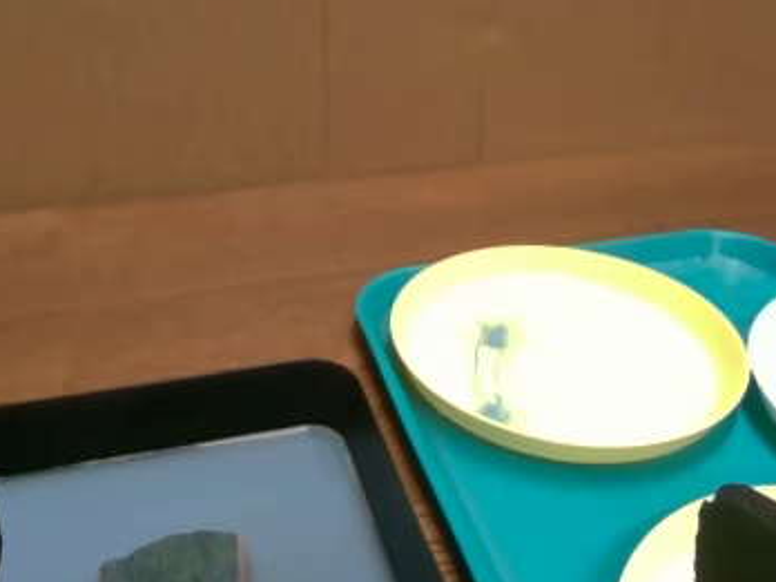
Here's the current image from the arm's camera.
Where's the plate at <567, 351> relative to the claw, left or right? Answer: right
what in-plane offset gets the end effector aligned with the tray at <549, 518> in the wrist cam view
No need to be exact. Answer: right by 9 cm and down by 16 cm
The tray at <549, 518> is how far from the camera? No need to be exact. Answer: about 31 cm
The plate at <567, 351>: still ahead of the fingertips after they advance 20 cm in the direction they face? Answer: yes
